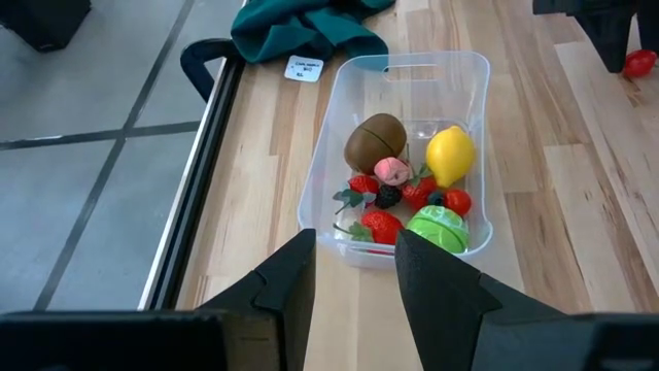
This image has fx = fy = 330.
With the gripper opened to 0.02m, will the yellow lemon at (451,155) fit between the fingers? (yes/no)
No.
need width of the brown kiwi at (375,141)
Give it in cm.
4.0cm.
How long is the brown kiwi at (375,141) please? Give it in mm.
65mm.
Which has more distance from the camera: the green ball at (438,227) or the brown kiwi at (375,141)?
The brown kiwi.
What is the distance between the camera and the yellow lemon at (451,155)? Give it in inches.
11.4in.
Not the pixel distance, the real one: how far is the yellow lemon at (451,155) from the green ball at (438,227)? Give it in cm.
7.8cm.
